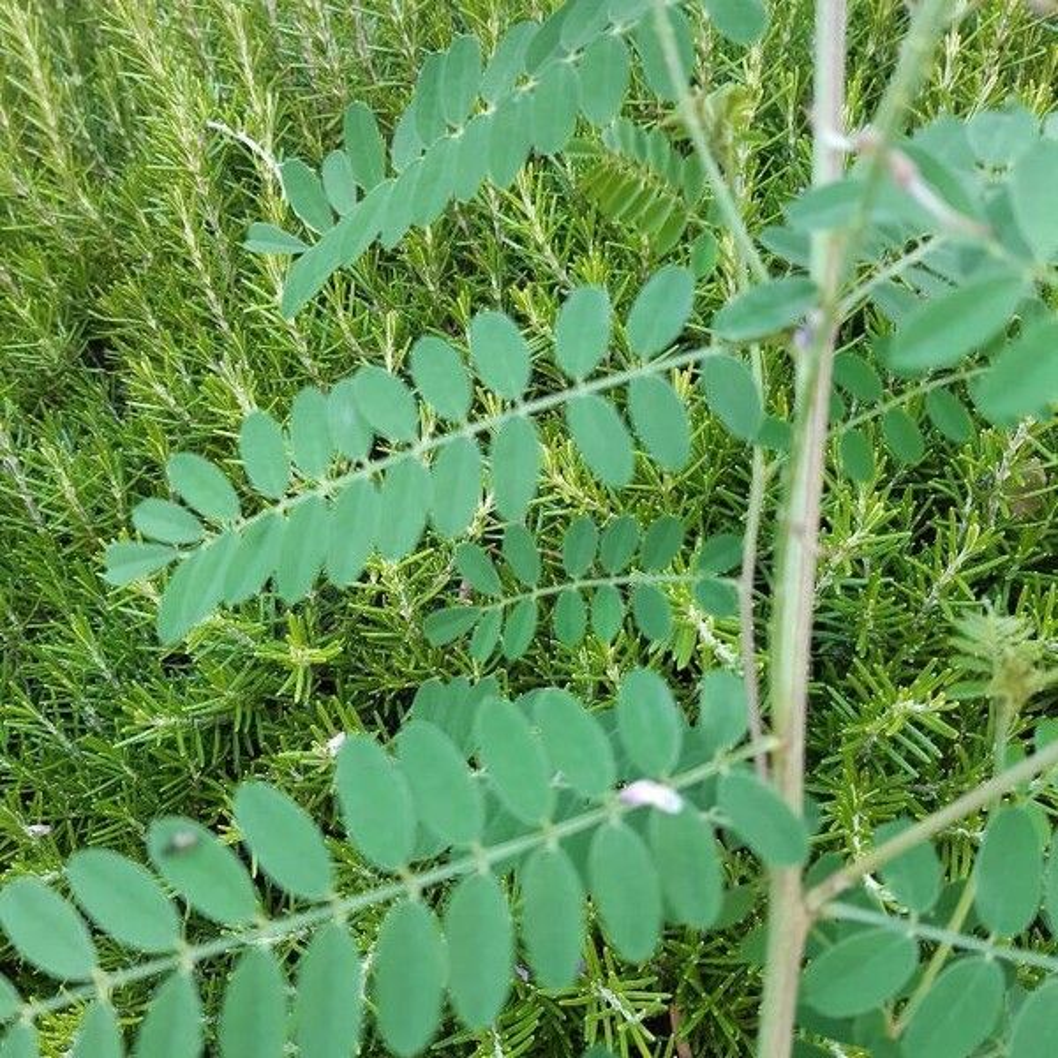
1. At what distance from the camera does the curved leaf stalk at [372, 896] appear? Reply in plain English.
Roughly 0.366 m from the viewpoint.
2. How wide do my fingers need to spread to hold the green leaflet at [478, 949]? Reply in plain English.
I'd say 0.013 m.
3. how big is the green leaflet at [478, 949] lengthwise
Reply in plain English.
Looks like 0.030 m.
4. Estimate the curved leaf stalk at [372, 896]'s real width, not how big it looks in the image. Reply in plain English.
My estimate is 0.002 m.
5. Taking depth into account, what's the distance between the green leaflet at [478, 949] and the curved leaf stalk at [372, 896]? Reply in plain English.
Best guess: 0.023 m.
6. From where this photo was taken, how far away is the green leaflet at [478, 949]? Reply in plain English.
Depth: 0.366 m.
